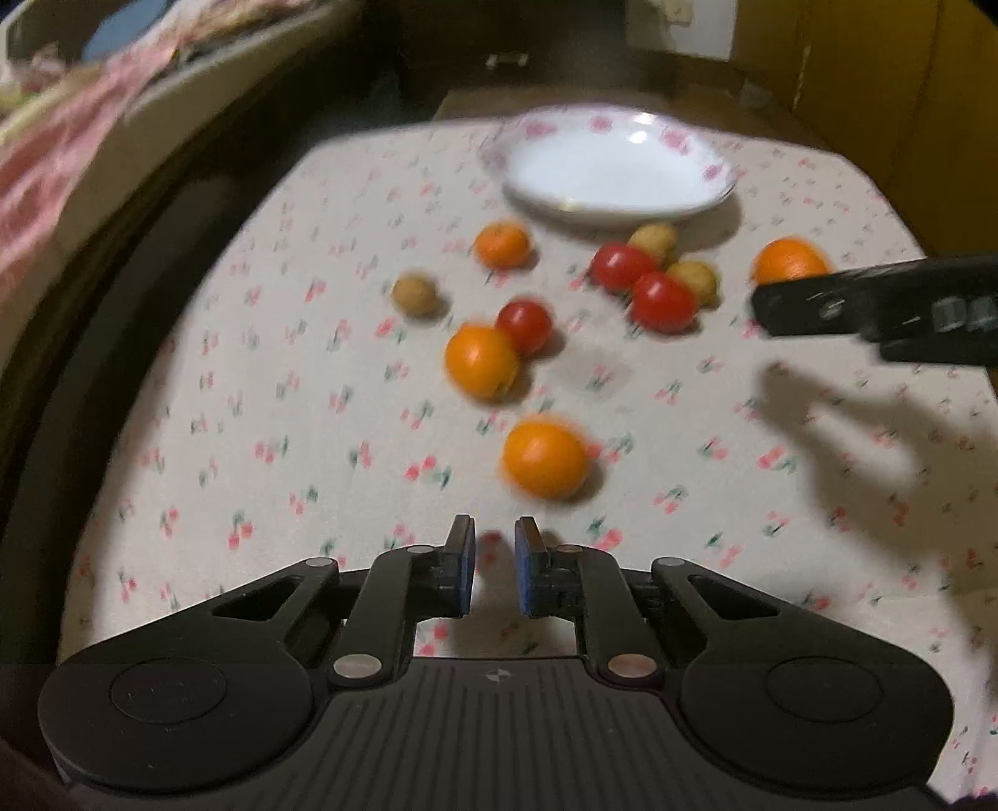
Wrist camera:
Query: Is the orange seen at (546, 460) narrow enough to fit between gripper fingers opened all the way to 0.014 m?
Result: nope
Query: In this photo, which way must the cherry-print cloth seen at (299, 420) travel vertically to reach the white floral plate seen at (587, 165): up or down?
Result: up
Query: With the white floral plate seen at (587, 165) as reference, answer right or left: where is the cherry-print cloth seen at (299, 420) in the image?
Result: left
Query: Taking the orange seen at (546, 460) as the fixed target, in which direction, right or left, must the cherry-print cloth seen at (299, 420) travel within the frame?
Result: right
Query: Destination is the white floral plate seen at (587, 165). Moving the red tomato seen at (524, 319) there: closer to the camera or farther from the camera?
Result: farther
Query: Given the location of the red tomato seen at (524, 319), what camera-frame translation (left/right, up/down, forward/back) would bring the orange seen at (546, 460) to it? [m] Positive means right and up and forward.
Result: -0.005, +0.062, +0.042
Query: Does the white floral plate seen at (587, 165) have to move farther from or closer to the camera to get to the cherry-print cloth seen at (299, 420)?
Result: closer
